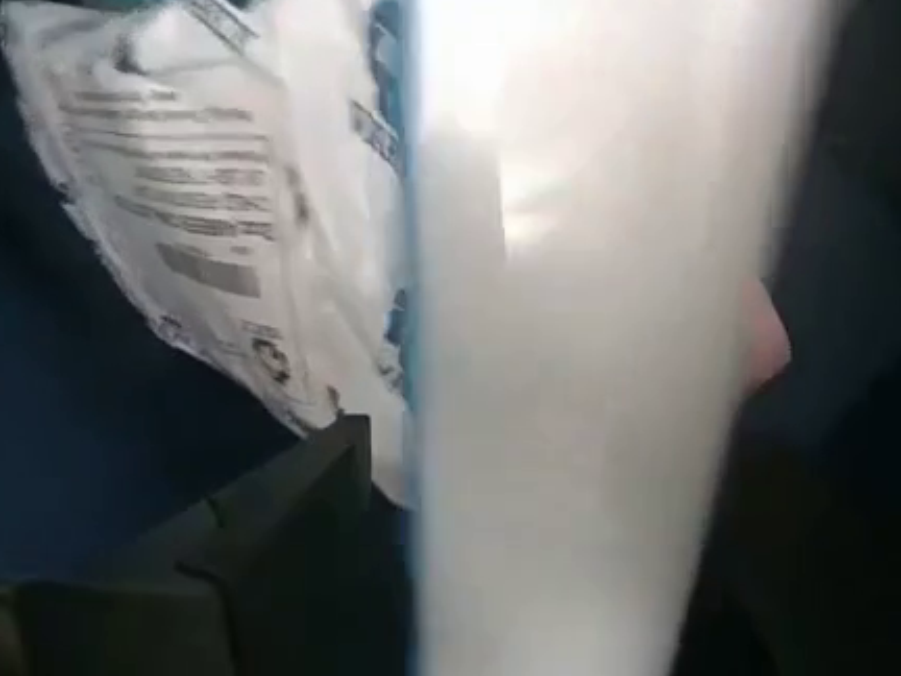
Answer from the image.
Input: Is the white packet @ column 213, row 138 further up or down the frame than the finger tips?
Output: up
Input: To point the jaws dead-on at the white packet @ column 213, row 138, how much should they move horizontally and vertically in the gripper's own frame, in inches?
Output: left 2.5 / up 1.7
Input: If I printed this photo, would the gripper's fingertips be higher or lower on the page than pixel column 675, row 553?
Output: higher
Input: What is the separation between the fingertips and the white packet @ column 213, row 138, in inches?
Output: 3.6
